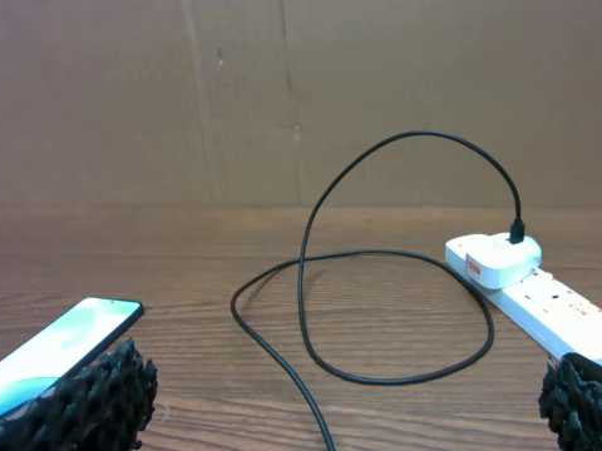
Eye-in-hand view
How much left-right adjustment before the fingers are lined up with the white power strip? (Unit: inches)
right: 6.8
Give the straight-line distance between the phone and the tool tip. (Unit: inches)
15.4
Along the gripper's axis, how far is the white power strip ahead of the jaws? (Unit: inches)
7.8
